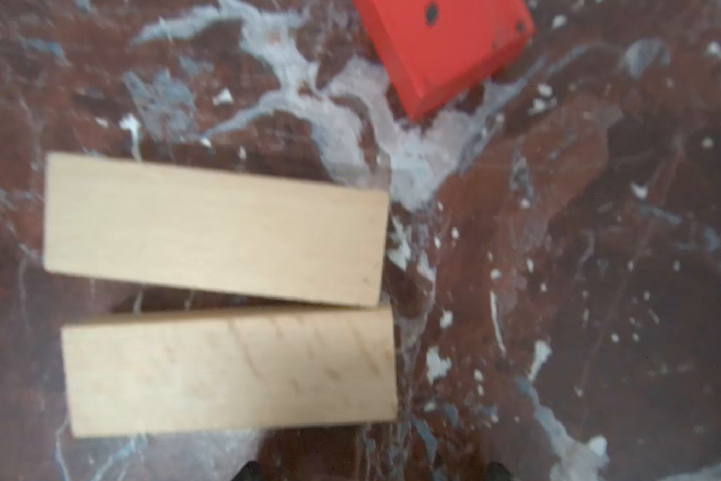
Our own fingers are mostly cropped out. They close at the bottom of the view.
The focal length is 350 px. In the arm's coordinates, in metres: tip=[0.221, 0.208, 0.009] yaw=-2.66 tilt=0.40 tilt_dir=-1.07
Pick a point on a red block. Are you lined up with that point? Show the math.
Red block: at (446, 17)
Going straight down, the gripper lands at: (366, 468)
Gap right in the picture ≈ 0.017 m
Gap up in the picture ≈ 0.103 m
Picture right, in the arm's axes = (cos(yaw), sin(yaw)) = (cos(-2.66), sin(-2.66)) = (-0.886, -0.463)
Picture up, in the arm's axes = (-sin(yaw), cos(yaw)) = (0.463, -0.886)
Move = gap right · picture right + gap up · picture up = 0.017 · (-0.886, -0.463) + 0.103 · (0.463, -0.886) = (0.033, -0.099) m
Goal = tip + move = (0.221, 0.208) + (0.033, -0.099) = (0.254, 0.109) m
Distance to move = √(0.033² + (-0.099)²) = 0.104 m
Lined up (within 0.02 m)? 0.104 ≥ 0.02, so no
